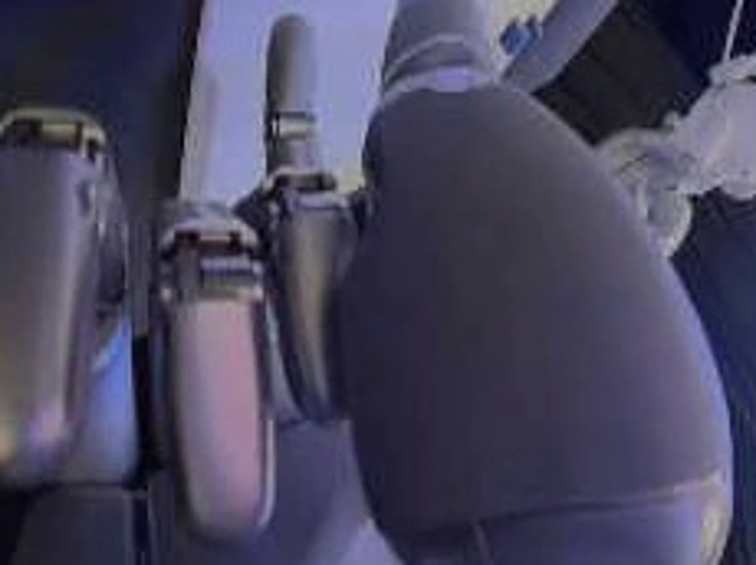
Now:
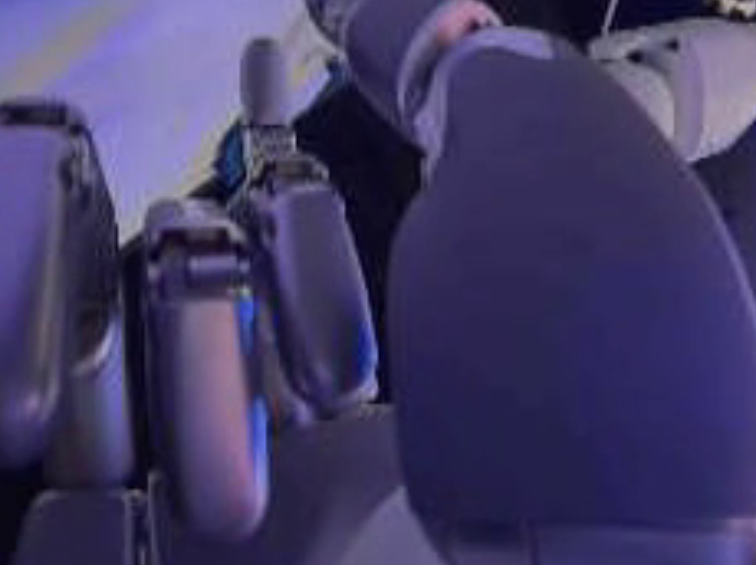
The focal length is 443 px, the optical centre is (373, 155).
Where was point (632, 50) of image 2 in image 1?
[751, 73]
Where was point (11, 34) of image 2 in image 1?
out of view
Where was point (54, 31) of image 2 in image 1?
out of view
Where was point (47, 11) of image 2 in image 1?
out of view
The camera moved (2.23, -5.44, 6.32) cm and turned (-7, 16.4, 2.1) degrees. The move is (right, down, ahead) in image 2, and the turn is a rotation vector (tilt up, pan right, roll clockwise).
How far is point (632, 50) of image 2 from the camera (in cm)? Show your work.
Same point in image 1: (751, 73)
Lens distortion: too large to triangulate
Estimated depth ~ 37.3 cm
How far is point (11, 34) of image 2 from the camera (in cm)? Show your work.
Same point in image 1: out of view, so can't triangulate
Estimated depth ~ 8.9 cm
